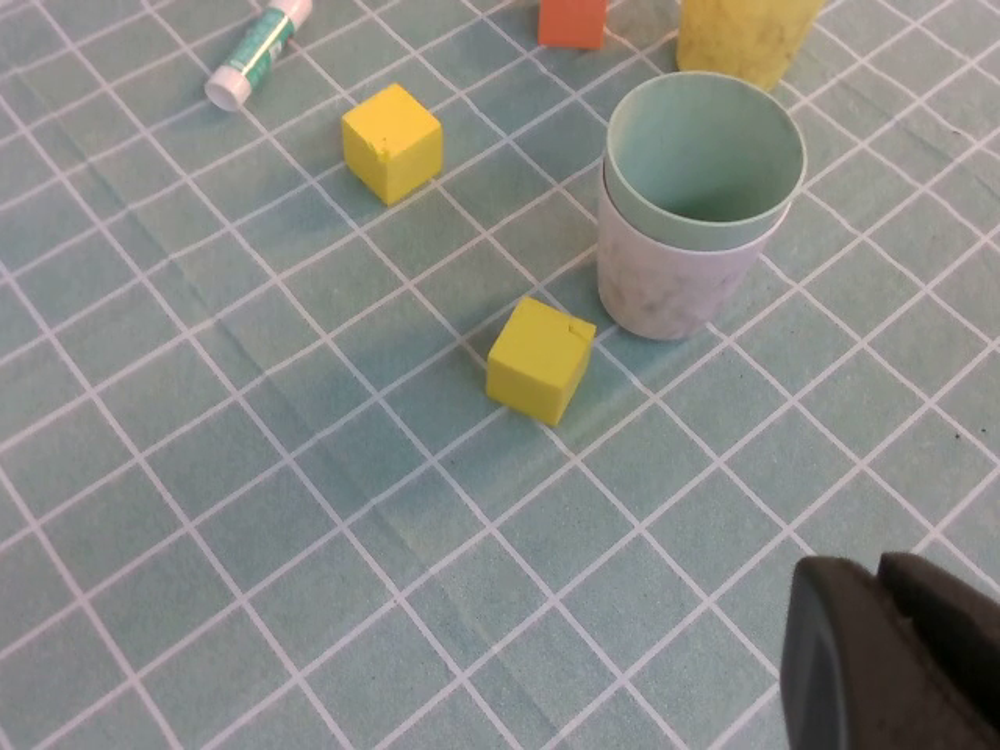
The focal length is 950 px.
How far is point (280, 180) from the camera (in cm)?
48.2
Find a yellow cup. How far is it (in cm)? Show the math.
Location: (747, 39)
Edges: (678, 45), (800, 45)
Size in the image = 800 - 678 = 122 px
Actual size ≈ 6.2 cm
Depth = focal length × actual size / size in the image = 950 × 6.2 / 122 = 48.3 cm
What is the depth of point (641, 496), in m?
0.40
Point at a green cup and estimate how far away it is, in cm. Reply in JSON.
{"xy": [707, 155], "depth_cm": 41.0}
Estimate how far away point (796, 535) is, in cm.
39.9
